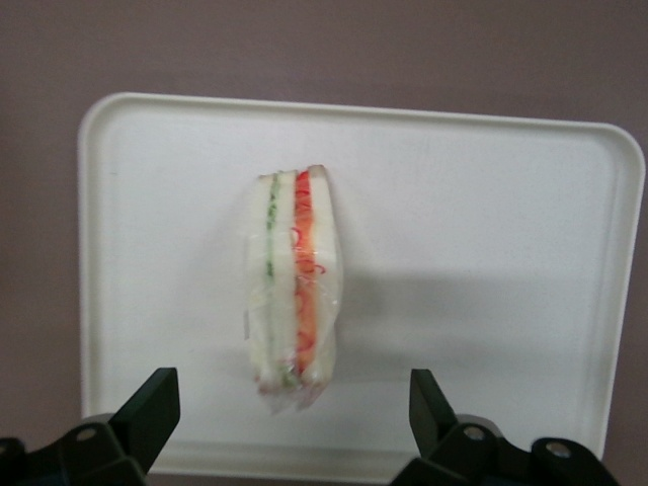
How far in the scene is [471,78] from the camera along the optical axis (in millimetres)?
263

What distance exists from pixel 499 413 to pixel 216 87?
1.015 ft

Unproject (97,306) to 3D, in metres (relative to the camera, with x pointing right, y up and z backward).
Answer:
(-0.162, -0.041, -0.276)

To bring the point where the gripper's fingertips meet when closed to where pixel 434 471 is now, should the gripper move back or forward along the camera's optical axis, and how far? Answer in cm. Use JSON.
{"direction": "back", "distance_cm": 8.0}

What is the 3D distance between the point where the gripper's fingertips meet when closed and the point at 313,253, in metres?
0.064

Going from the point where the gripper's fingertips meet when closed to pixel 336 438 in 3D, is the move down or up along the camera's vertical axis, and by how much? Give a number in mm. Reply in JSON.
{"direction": "down", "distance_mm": 90}

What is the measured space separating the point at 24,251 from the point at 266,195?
7.15 inches

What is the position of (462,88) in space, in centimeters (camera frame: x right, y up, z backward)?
(9.1, 10.8, -26.4)

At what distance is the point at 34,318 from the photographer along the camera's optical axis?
11.00 inches

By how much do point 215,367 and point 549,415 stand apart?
251 mm

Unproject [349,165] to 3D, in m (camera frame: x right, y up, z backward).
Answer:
(0.016, 0.056, -0.268)

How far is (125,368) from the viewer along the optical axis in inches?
11.12

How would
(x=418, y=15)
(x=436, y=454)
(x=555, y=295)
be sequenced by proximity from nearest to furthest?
(x=436, y=454) < (x=418, y=15) < (x=555, y=295)

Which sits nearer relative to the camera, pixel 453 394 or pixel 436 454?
pixel 436 454

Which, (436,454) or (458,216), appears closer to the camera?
(436,454)

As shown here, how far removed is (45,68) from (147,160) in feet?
0.292

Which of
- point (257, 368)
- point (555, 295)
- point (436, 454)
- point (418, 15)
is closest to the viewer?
point (436, 454)

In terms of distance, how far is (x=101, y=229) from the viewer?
0.270m

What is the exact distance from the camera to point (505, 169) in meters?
0.270

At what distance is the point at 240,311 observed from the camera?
0.916ft

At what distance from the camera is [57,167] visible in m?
0.268

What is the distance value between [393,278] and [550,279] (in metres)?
0.113

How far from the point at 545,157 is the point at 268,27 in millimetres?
207

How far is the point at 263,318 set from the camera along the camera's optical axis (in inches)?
7.75

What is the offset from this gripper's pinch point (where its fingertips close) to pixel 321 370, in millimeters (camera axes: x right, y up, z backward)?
(10, -8, -31)

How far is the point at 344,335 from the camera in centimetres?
28.2

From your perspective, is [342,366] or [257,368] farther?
[342,366]
